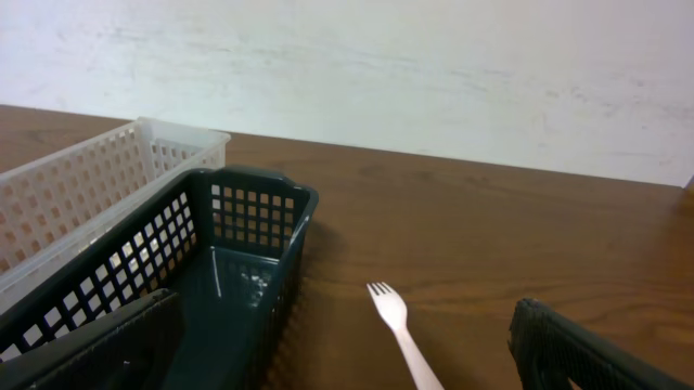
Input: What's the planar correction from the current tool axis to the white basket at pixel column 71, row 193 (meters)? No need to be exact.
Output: Left 0.27 meters, down 0.07 meters
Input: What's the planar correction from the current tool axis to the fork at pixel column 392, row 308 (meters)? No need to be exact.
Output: Right 0.04 meters, down 0.15 meters
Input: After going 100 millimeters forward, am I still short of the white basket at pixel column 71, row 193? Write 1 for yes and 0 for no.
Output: 1
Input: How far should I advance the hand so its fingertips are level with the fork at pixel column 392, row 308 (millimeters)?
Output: Approx. 166 millimeters
